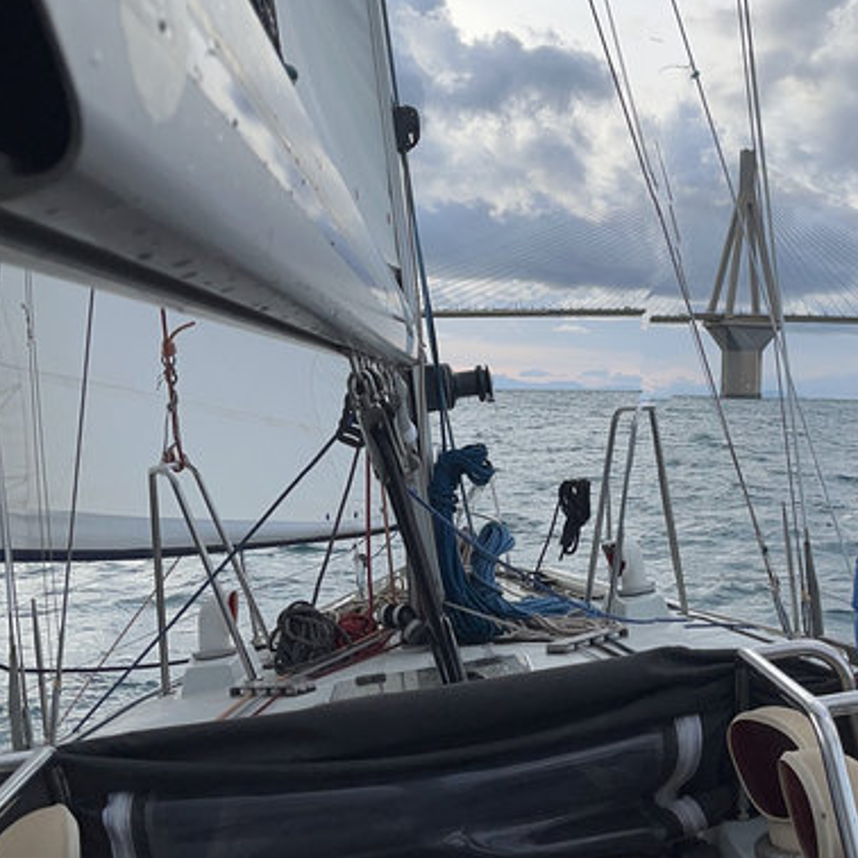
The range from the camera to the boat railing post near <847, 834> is 2.0m.
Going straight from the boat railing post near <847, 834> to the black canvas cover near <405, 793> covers 0.7m.
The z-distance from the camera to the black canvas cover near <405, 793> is 2.3m.
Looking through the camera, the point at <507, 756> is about 2.4m away.
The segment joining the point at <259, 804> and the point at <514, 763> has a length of 0.4m.
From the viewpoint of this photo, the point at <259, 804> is 2.2m away.
